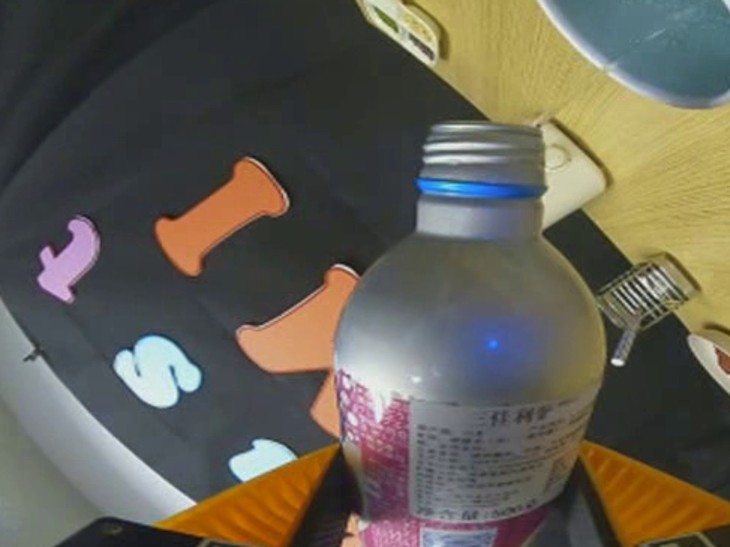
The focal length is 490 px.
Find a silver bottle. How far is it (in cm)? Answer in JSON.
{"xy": [468, 343], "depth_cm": 9.6}
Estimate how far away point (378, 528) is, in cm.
12.3
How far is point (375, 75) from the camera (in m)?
0.84
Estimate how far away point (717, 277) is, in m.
0.46
